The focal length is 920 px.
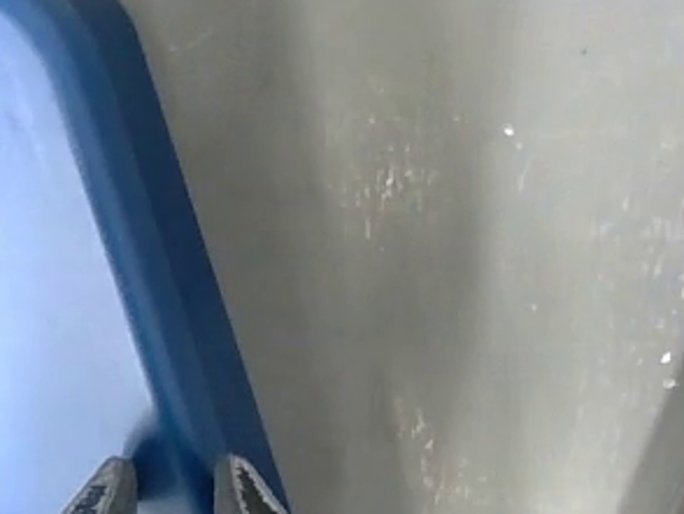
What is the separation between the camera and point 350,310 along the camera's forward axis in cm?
20.0

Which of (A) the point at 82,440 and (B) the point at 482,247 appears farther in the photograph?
(B) the point at 482,247

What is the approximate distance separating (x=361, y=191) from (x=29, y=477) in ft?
0.295

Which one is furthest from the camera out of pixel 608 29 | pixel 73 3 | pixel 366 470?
pixel 366 470

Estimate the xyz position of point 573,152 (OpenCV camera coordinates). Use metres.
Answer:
(0.043, -0.019, 0.185)

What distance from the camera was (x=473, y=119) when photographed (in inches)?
7.40

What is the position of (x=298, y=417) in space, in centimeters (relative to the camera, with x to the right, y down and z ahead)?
(-1.0, 3.7, 20.6)

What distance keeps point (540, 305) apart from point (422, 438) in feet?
0.125

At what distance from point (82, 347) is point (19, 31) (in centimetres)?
4.8

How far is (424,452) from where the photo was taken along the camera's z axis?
20.1cm

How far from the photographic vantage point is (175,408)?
0.140m

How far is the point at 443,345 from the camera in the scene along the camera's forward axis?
0.196m

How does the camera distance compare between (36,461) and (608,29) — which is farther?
(608,29)

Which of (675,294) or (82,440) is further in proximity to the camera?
(675,294)

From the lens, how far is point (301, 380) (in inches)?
8.06

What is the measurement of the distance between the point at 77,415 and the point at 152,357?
0.017m

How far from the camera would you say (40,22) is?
5.12 inches

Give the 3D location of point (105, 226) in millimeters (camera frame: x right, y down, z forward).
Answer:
(-35, -5, 134)

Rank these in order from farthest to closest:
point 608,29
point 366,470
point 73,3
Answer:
1. point 366,470
2. point 608,29
3. point 73,3

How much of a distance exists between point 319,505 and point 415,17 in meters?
0.107

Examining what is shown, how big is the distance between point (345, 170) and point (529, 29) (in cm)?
4.4

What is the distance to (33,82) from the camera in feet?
0.429

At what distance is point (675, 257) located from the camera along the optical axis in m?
0.183
